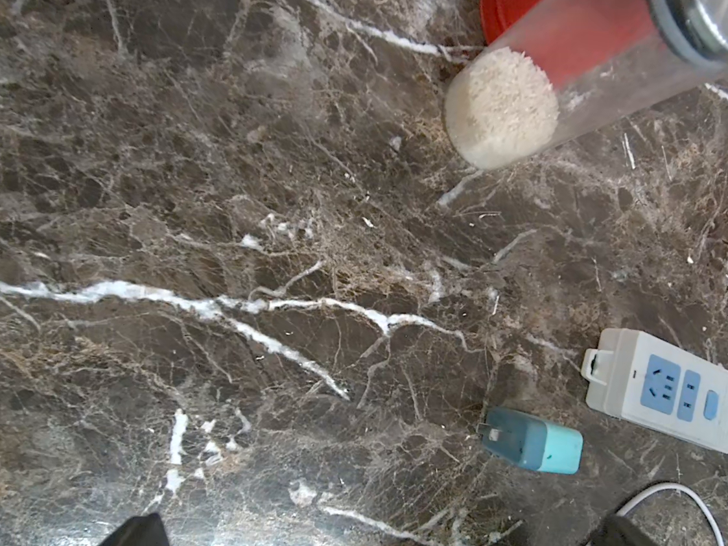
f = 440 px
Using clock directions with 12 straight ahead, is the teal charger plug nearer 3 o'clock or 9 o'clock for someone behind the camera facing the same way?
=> 3 o'clock
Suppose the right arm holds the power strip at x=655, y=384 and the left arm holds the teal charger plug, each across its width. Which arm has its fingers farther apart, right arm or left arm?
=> Right arm
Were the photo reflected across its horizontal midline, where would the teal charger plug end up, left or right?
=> Right
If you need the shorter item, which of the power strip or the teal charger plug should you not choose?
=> The power strip
